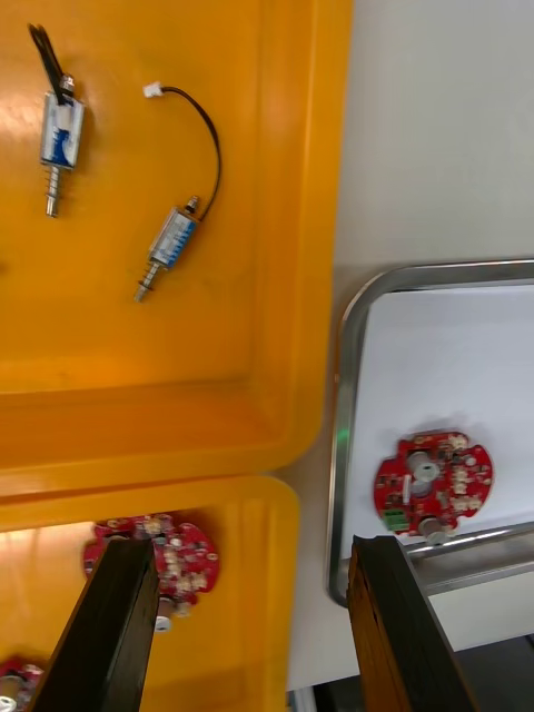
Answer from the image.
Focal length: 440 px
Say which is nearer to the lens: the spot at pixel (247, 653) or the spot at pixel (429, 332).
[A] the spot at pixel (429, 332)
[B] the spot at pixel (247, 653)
A
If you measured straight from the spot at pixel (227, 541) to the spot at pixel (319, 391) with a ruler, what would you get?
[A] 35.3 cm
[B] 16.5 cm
B
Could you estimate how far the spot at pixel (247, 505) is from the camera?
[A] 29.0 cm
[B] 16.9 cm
A
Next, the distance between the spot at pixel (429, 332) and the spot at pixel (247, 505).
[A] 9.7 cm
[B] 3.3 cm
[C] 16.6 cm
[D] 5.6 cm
C
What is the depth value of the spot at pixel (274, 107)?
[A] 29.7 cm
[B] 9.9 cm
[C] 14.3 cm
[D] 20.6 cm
D
